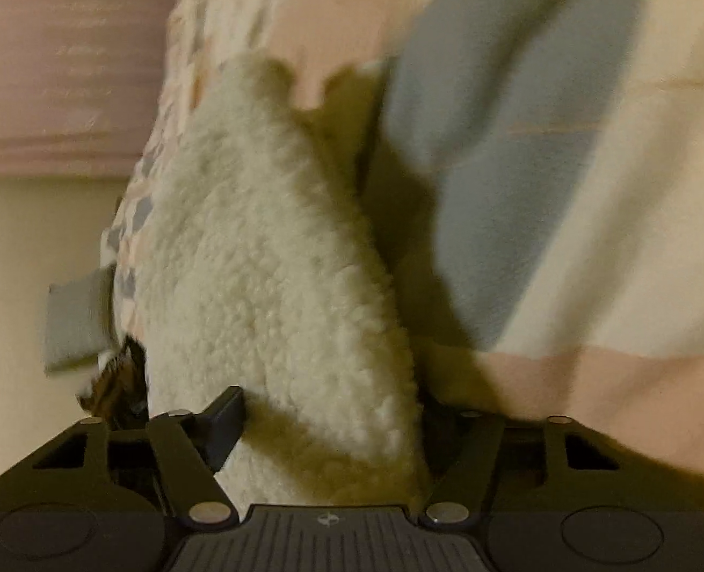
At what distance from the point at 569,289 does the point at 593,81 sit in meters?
0.051

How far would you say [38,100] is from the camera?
1.388m

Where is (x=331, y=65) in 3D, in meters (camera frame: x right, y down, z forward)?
(-0.009, -0.106, 0.172)

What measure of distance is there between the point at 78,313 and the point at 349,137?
1.679 metres

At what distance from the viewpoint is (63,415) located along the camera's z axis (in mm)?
1289

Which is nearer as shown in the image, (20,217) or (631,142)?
(631,142)

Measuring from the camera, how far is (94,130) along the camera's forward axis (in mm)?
1708

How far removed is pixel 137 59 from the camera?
59.12 inches

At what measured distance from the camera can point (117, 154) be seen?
1.899 m

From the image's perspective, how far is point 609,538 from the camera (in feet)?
0.141

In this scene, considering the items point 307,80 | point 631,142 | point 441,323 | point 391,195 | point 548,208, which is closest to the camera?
point 631,142

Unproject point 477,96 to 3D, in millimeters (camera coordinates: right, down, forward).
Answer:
(38, -57, 106)

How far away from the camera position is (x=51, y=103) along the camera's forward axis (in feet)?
4.739

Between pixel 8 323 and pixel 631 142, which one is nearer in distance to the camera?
pixel 631 142

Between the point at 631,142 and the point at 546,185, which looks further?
the point at 546,185

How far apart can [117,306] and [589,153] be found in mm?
1718

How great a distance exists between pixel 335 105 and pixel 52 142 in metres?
2.271

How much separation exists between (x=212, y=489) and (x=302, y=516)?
17mm

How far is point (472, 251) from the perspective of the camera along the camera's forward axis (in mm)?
106

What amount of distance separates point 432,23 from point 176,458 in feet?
0.483

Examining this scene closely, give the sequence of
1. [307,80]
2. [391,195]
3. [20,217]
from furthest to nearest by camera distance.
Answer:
[20,217] → [307,80] → [391,195]

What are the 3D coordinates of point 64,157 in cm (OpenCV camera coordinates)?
(-157.8, -74.2, 172.0)

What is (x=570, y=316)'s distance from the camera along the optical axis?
0.251 feet
